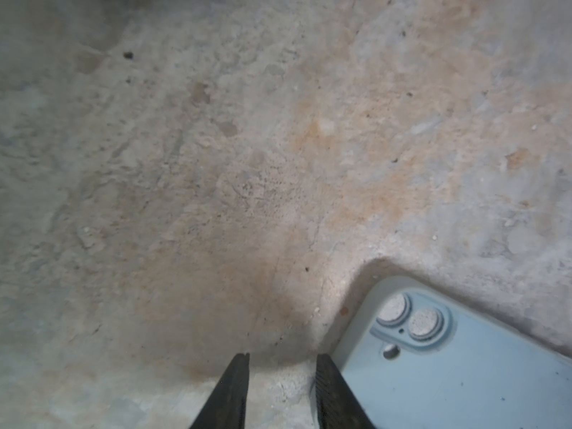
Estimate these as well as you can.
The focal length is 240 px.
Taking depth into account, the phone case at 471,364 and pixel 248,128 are 14 cm apart.
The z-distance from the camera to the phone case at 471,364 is 11 cm.
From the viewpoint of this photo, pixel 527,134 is 10 cm away.
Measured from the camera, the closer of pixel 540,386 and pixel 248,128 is pixel 248,128.
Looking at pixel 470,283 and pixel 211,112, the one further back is pixel 470,283.
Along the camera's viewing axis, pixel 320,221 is 9 cm out.
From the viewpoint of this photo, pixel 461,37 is 9 cm away.
